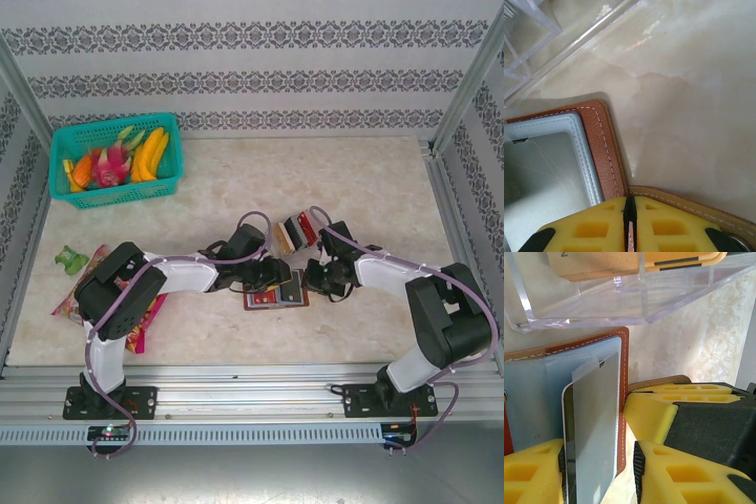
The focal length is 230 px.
Calculate the end-effector-frame translation, excluding approach, that aligns the gripper with the dark credit card at (569,426). Use millimetres. Left by 14 millimeters; up by 9 millimeters.
What is the depth value of the dark credit card at (569,426) (millimetres)? About 93 millimeters.
